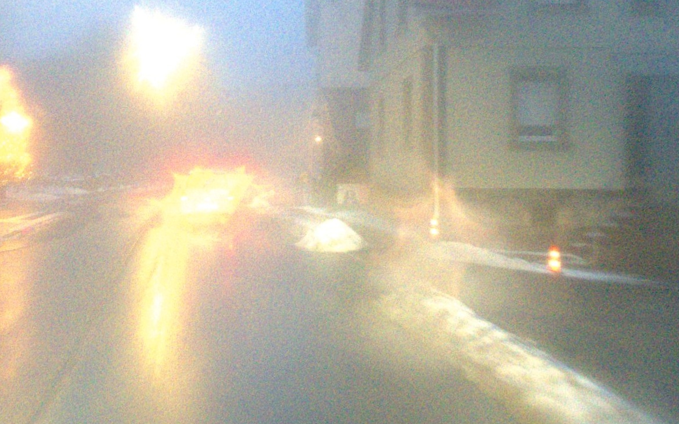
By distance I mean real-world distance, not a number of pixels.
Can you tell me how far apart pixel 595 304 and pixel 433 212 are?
6839 millimetres

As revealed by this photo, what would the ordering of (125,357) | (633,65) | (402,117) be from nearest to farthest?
(125,357)
(633,65)
(402,117)

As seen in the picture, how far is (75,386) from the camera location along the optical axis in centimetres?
658

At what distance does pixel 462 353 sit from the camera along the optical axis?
7.69m

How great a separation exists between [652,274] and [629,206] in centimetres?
158

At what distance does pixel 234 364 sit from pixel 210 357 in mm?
325

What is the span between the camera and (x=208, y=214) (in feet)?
80.8

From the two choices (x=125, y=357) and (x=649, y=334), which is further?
(x=649, y=334)

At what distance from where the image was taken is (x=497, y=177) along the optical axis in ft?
65.2

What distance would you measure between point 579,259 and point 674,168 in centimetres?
298

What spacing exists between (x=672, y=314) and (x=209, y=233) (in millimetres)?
15281

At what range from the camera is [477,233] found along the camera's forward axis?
19.8m

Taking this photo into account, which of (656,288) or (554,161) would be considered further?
(554,161)

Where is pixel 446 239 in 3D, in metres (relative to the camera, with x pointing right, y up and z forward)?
(1.97, -0.47, 17.60)

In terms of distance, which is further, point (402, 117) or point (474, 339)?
point (402, 117)

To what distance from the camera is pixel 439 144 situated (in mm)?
19479

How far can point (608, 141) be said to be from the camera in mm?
20014

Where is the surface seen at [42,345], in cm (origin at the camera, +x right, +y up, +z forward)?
(-253, -109, 793)

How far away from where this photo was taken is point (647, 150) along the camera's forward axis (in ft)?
64.3

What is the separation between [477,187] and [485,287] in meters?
7.86

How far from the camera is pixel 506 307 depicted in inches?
409

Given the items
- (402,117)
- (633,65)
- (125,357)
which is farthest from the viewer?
(402,117)

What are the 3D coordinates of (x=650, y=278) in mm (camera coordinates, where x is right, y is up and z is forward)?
(5829, -1178, 18285)
